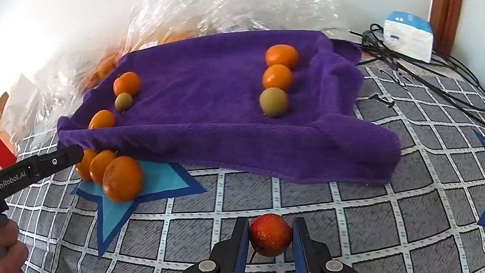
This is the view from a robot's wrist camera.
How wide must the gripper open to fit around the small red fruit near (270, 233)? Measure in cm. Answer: 2.2 centimetres
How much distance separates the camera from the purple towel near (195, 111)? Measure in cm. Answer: 22.0 centimetres
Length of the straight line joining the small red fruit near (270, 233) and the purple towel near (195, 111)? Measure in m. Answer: 0.166 metres
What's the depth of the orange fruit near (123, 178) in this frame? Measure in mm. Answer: 150 millimetres
